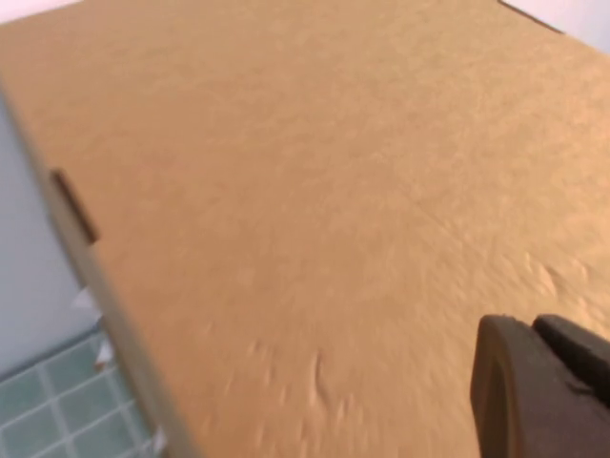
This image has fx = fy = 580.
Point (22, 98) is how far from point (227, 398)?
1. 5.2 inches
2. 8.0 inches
2
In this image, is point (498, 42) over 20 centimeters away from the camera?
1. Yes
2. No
1
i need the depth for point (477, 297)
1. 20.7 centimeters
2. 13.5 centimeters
1
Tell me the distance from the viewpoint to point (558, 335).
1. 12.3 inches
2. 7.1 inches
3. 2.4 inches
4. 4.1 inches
4
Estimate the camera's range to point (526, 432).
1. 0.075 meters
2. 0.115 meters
1
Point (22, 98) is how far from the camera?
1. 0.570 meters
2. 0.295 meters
2
